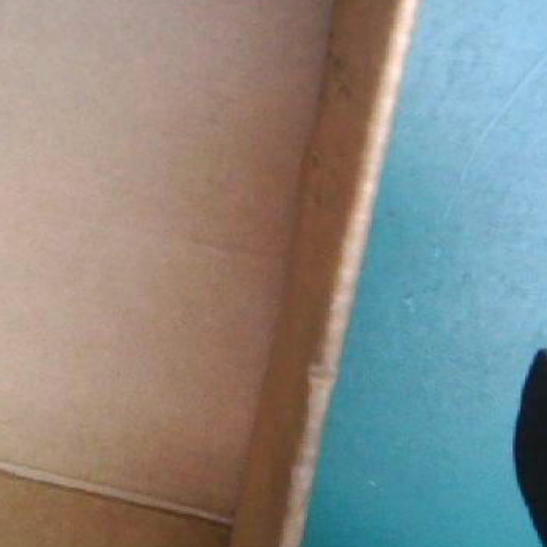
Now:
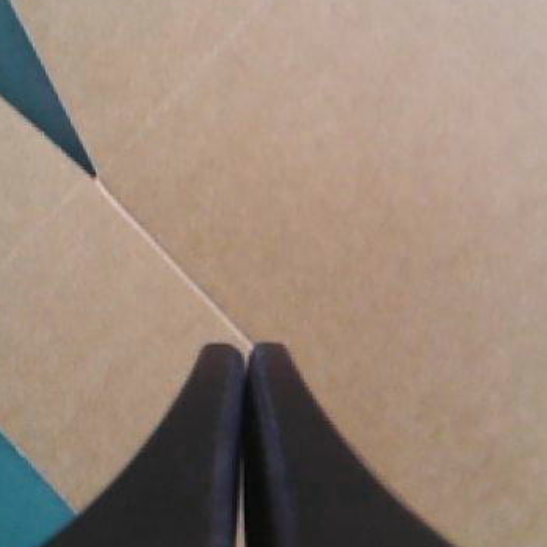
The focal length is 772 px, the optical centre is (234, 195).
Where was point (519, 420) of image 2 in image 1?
out of view
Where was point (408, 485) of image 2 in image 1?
out of view
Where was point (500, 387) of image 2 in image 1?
out of view
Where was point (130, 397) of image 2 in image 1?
out of view
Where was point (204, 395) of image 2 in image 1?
on the gripper
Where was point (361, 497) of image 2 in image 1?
on the gripper
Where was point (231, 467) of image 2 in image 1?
on the gripper
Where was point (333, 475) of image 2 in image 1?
on the gripper
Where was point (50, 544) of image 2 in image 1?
on the gripper
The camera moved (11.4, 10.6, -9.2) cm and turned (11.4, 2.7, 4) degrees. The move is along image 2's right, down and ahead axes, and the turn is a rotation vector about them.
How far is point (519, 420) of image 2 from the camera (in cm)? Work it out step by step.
In image 1: out of view, so can't triangulate
Depth by eye ≈ 25.3 cm
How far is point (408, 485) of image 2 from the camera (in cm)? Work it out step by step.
In image 1: out of view, so can't triangulate
Depth by eye ≈ 26.2 cm
